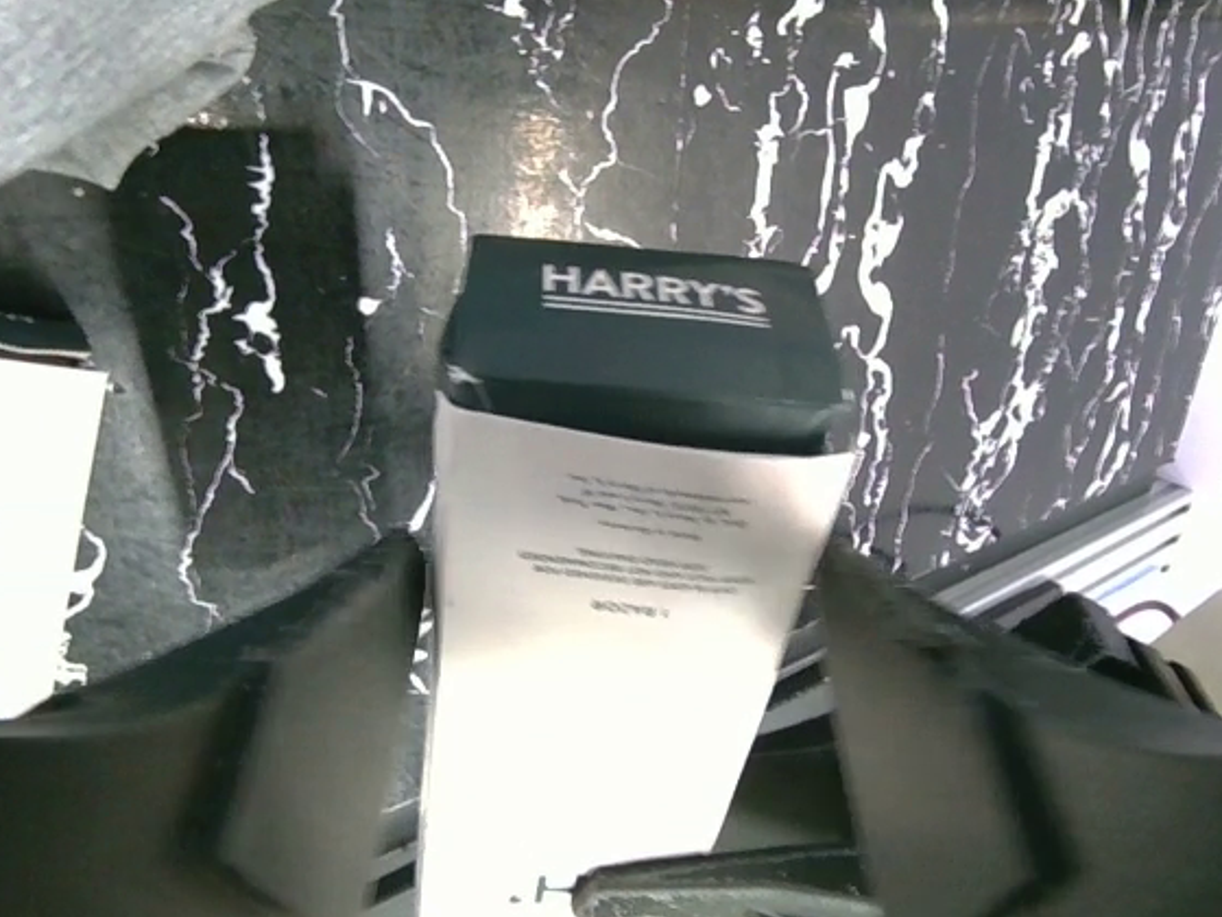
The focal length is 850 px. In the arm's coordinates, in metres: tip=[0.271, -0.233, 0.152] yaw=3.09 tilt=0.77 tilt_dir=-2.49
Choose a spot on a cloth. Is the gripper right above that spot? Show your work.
Cloth: at (92, 27)
Spot straight below the gripper: (625, 550)
Offset right in the image ≈ -0.052 m
Offset up in the image ≈ 0.084 m
Image right, in the arm's axes = (cos(yaw), sin(yaw)) = (cos(3.09), sin(3.09)) = (-0.999, 0.052)
Image up, in the arm's axes = (-sin(yaw), cos(yaw)) = (-0.052, -0.999)
Move = offset right × image right + offset up × image up = -0.052 × (-0.999, 0.052) + 0.084 × (-0.052, -0.999) = (0.048, -0.087) m
Target = tip + move = (0.271, -0.233) + (0.048, -0.087) = (0.319, -0.320) m
Distance to move = √(0.048² + (-0.087)²) = 0.099 m
Lined up (within 0.02 m)? 0.099 ≥ 0.02, so no
